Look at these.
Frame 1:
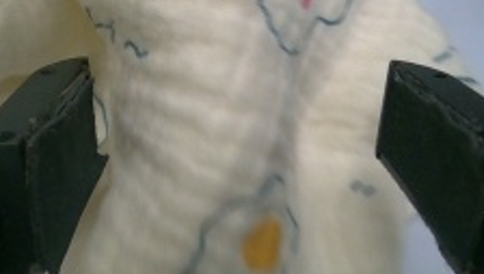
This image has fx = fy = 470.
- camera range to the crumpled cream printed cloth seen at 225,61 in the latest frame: 0.08 m
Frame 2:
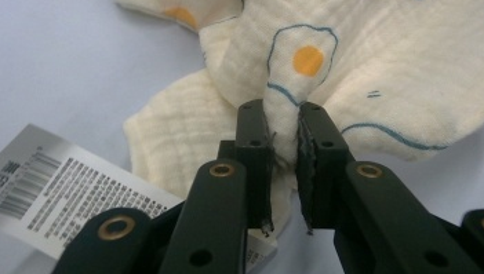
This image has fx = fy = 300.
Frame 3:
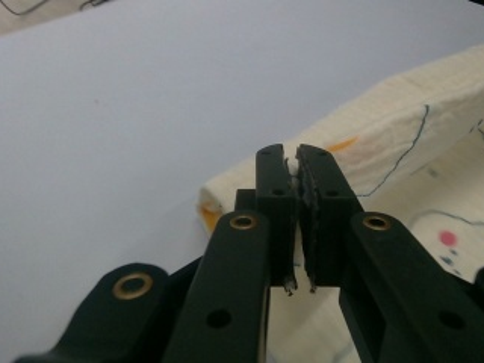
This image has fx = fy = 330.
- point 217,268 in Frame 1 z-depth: 0.09 m
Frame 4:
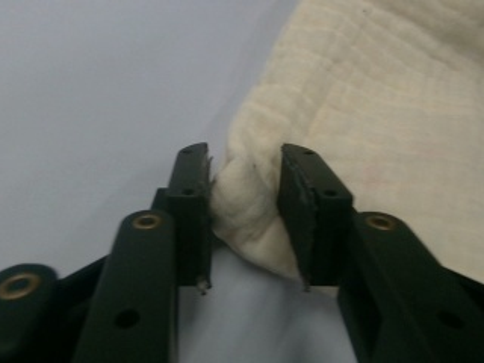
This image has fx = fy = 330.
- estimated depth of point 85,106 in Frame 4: 0.12 m
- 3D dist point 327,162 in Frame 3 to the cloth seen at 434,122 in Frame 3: 0.09 m
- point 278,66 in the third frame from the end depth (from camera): 0.10 m
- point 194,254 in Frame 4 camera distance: 0.08 m
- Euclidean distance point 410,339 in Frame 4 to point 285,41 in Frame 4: 0.14 m
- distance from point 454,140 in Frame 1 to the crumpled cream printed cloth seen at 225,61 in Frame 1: 0.04 m
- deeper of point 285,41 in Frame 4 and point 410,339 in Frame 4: Point 285,41 in Frame 4
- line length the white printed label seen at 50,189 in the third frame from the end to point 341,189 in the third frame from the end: 0.10 m
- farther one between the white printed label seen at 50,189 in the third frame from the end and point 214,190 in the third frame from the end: The white printed label seen at 50,189 in the third frame from the end
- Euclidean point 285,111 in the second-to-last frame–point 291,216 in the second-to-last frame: 0.15 m
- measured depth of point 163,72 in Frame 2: 0.14 m
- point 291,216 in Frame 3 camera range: 0.08 m
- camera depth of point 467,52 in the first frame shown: 0.17 m
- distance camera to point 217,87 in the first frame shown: 0.08 m
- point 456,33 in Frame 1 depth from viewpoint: 0.17 m
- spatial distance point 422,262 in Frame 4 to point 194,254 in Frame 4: 0.05 m
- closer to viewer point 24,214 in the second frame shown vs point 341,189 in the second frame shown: Point 341,189 in the second frame shown
